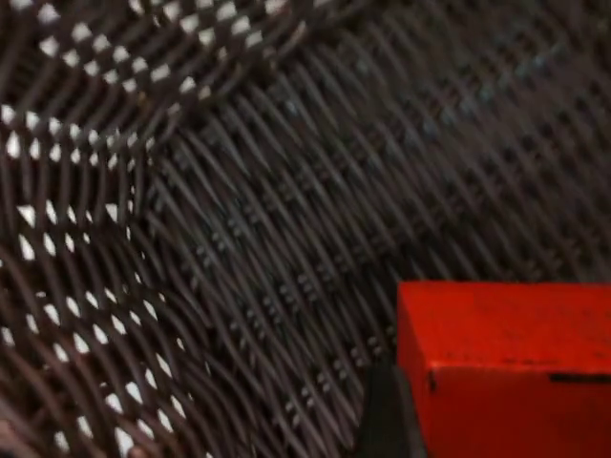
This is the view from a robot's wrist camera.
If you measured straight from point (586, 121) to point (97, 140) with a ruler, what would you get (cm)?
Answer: 12.4
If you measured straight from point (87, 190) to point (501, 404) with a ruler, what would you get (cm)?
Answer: 10.8
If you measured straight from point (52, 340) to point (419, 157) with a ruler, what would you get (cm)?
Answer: 9.8
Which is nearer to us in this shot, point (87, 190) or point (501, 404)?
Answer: point (501, 404)
